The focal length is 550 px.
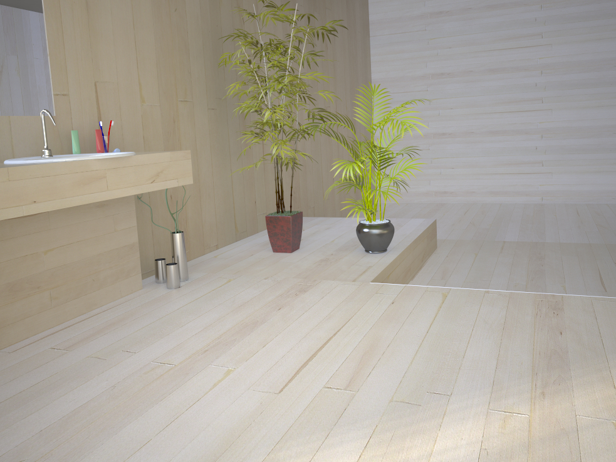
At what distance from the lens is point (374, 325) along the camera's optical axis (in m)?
2.42

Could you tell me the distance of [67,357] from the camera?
7.37 ft

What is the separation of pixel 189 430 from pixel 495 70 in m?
6.63

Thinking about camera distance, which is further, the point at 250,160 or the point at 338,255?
the point at 250,160

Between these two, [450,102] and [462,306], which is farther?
[450,102]

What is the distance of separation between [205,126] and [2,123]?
5.34 feet

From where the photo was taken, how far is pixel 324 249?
3.95m

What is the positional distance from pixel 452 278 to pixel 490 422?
8.03 feet

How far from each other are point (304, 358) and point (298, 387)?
23 cm

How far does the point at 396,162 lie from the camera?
7798 mm

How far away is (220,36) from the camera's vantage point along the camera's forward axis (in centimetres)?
409

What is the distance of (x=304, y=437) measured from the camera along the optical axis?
1.58 m

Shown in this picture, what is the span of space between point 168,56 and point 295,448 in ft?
9.08

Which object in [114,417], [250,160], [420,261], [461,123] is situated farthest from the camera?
[461,123]

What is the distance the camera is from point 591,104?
6.72 m

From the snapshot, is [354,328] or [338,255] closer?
[354,328]

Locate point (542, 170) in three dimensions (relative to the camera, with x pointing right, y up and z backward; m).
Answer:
(3.01, 0.78, -7.08)

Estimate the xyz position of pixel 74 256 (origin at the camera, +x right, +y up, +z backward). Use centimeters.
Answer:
(-113, -12, -271)

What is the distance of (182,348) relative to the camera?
2274 mm

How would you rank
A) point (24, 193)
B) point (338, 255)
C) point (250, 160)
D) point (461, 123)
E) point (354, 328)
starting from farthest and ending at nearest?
1. point (461, 123)
2. point (250, 160)
3. point (338, 255)
4. point (354, 328)
5. point (24, 193)

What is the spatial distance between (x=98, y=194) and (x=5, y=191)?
17.0 inches

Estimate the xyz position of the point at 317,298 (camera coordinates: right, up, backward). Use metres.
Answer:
(0.05, -0.34, -2.83)

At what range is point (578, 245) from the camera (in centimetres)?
478
